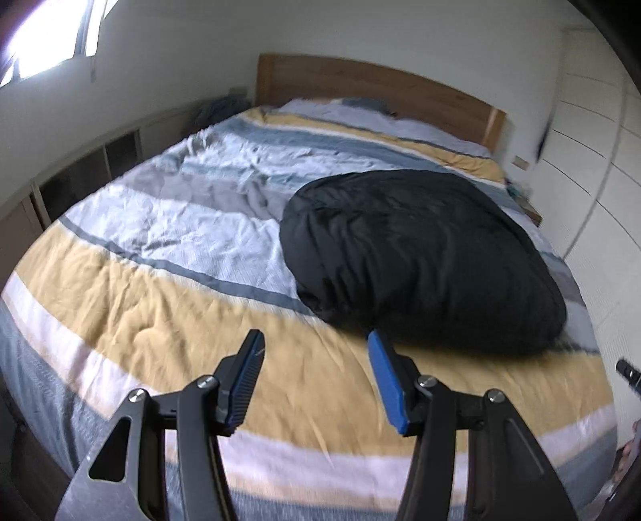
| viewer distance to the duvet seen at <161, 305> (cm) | 31.5 |
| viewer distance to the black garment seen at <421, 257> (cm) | 29.3 |
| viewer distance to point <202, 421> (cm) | 5.6 |
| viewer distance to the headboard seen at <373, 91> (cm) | 137.2 |
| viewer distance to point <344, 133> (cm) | 121.1 |
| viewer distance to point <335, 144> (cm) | 102.0 |
